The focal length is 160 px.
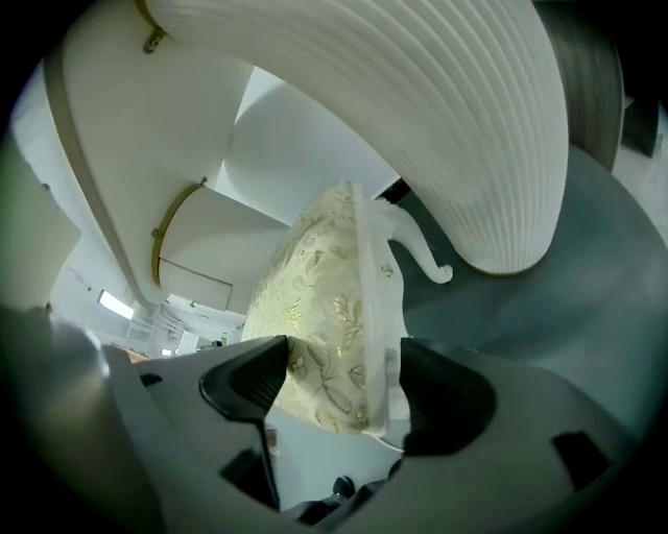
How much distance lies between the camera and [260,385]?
5.9cm

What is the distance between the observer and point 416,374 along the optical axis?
0.209 feet

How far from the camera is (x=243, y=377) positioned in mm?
46
